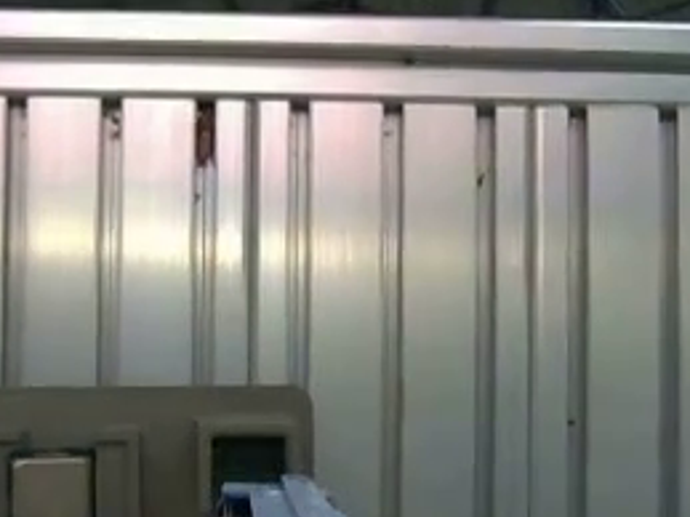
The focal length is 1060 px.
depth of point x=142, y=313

About 17.3in

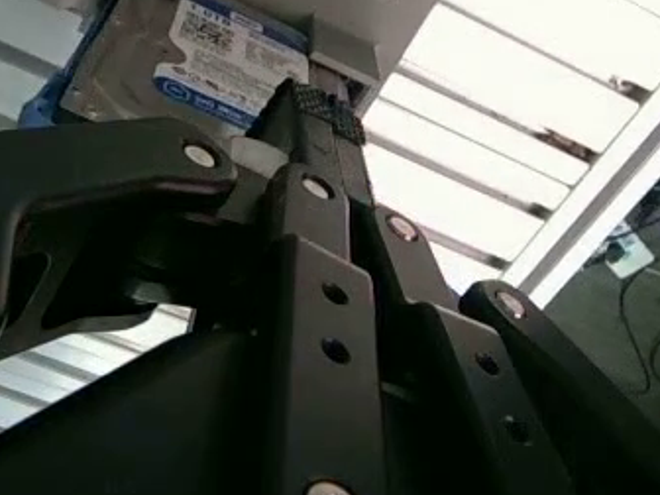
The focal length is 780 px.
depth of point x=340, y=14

About 13.9in

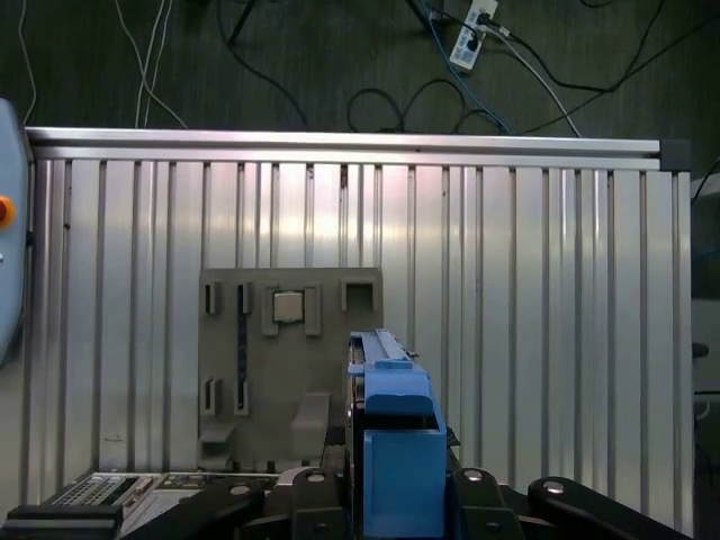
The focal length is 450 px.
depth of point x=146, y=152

About 20.3in

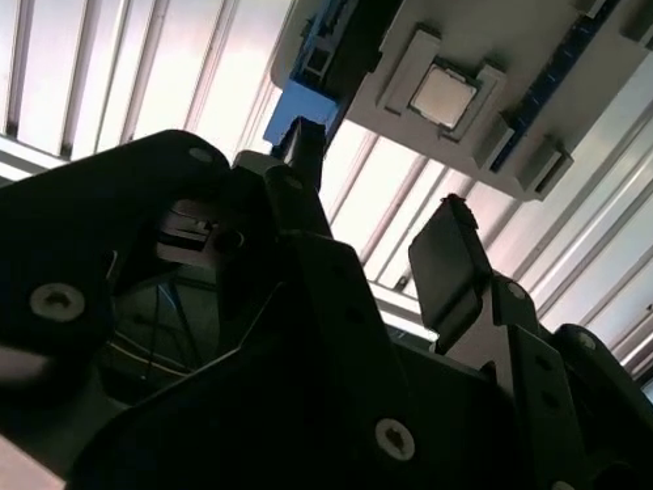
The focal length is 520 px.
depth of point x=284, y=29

About 12.7in

